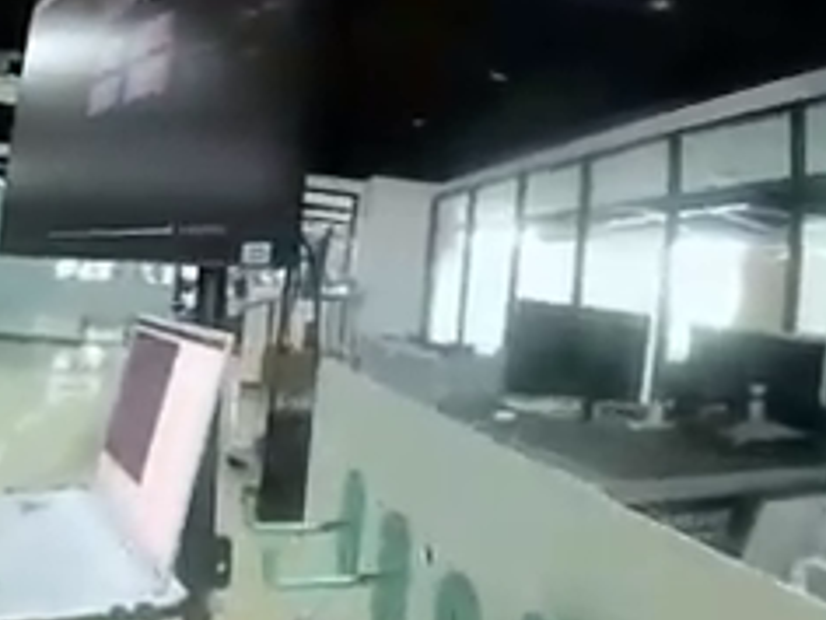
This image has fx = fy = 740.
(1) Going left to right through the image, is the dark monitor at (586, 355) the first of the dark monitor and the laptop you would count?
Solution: no
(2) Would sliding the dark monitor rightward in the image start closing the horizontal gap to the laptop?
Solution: no
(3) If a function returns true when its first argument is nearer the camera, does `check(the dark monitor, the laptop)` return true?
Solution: no
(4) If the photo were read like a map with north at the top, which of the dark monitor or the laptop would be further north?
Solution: the dark monitor
